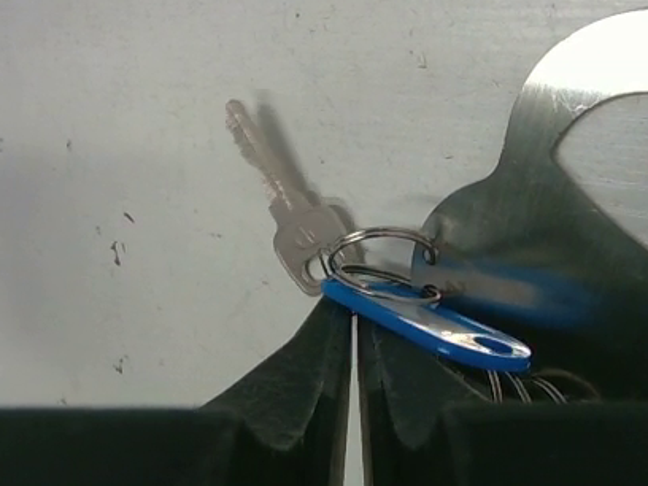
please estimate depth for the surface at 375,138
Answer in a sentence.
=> From the lens, the surface at 375,138 is about 6 inches away.
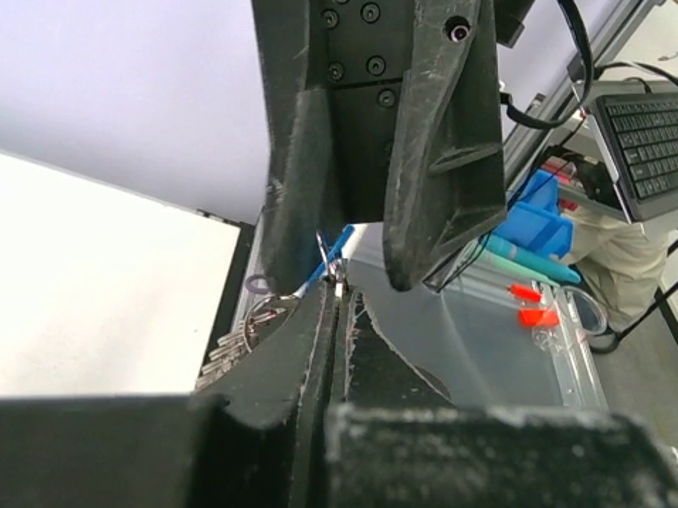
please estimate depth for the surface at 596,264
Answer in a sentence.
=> From the lens, the surface at 596,264 is about 63 inches away.
